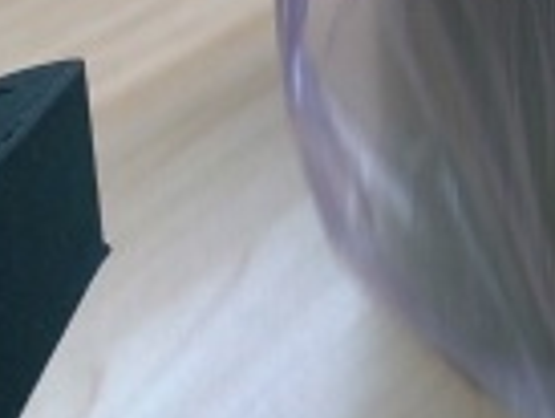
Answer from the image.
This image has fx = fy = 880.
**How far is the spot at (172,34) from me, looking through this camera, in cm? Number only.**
40.3

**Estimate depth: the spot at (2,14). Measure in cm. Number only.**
41.7

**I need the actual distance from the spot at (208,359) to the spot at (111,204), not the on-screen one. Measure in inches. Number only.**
3.1

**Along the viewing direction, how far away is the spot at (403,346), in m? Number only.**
0.286

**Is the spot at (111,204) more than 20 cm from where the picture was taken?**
Yep.

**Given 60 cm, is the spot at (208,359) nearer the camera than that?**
Yep.

